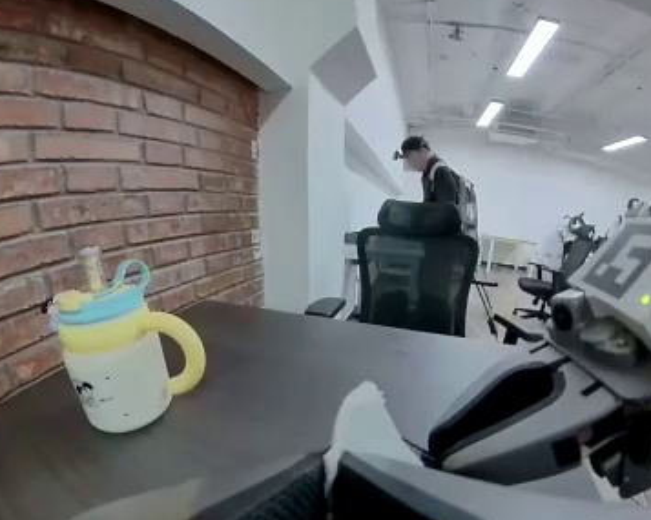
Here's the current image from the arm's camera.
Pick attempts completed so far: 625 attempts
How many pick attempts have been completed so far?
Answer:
625 attempts
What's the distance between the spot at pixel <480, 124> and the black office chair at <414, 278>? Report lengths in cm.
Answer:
roughly 520.8 centimetres
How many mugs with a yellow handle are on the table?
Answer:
One mug
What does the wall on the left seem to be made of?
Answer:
It seems to be made of reddish-brown bricks.
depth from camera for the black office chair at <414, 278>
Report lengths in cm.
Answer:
roughly 116.7 centimetres
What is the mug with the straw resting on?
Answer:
The mug is on the dark tabletop.
